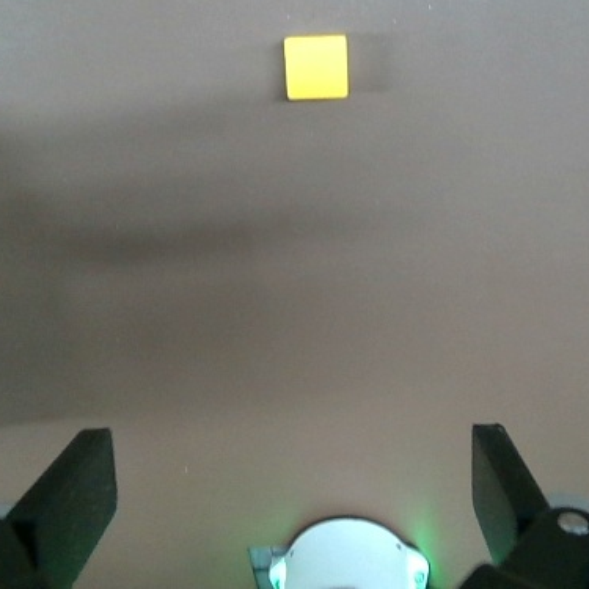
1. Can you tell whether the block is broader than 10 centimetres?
no
